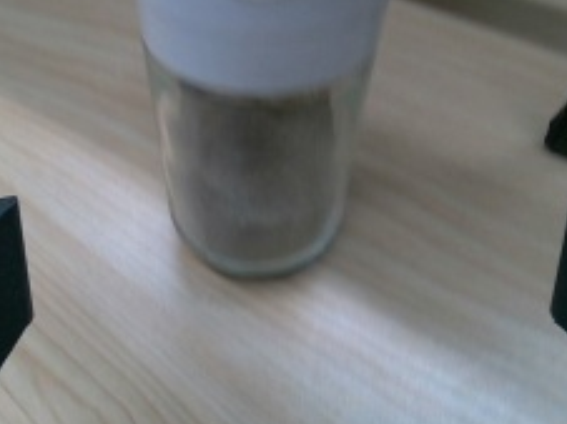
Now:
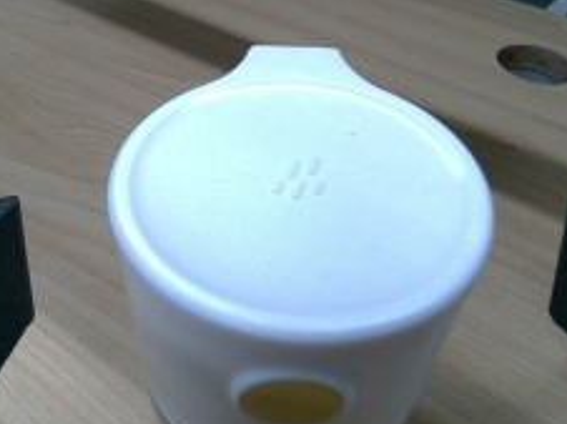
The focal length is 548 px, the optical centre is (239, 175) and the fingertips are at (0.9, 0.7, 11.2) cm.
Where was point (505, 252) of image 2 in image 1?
[475, 65]
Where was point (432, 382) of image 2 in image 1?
[395, 151]
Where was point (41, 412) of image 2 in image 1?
[55, 188]
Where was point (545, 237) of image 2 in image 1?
[512, 54]
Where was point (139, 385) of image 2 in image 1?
[141, 163]
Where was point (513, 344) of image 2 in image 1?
[476, 131]
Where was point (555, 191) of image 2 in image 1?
[526, 20]
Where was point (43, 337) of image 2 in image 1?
[53, 137]
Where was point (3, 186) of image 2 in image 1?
[10, 30]
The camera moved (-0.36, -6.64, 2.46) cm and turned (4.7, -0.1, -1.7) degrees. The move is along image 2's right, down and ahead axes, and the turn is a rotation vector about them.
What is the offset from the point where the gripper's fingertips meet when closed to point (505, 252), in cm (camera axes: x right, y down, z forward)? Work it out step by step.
In image 1: (475, 65)
Lens distortion: small
Corrected for the turn = (475, 65) rotated by (-4.7, 0.1, 1.7) degrees = (476, 118)
Disparity in y = 118 - 252 = -134 px
Pixels from centre = 118 - 175 = -57 px
Depth = (focal length * move down - pixels from centre * move ahead) / disparity = (548 * (-6.64) - (-57) * 2.46) / (-134) = (-3638.72 - (-140.22)) / (-134) = -3498.5 / (-134) = 26.1 cm
Right of the camera = (x - centre x) * depth / focal length = (505 - 239) * 26.1 / 548 = 12.7 cm
Down from the camera = (y - centre y) * depth / focal length = (252 - 175) * 26.1 / 548 = 3.7 cm
Offset = (right, down, depth) - fingertips = (12.7, 3.7, 26.1) - (0.9, 0.7, 11.2) = (11.8, 3.0, 14.9) cm
Between the fingers? no
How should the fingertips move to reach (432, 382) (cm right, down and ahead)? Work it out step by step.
In image 1: (395, 151)
Lens distortion: small
Corrected for the turn = (395, 151) rotated by (-4.7, 0.1, 1.7) degrees = (396, 201)
Disparity in y = 201 - 382 = -181 px
Pixels from centre = 201 - 175 = 26 px
Depth = (focal length * move down - pixels from centre * move ahead) / disparity = (548 * (-6.64) - 26 * 2.46) / (-181) = (-3638.72 - 63.96) / (-181) = -3702.68 / (-181) = 20.5 cm
Right of the camera = (x - centre x) * depth / focal length = (432 - 239) * 20.5 / 548 = 7.2 cm
Down from the camera = (y - centre y) * depth / focal length = (382 - 175) * 20.5 / 548 = 7.7 cm
Offset = (right, down, depth) - fingertips = (7.2, 7.7, 20.5) - (0.9, 0.7, 11.2) = (6.3, 7.0, 9.3) cm
Between the fingers? no
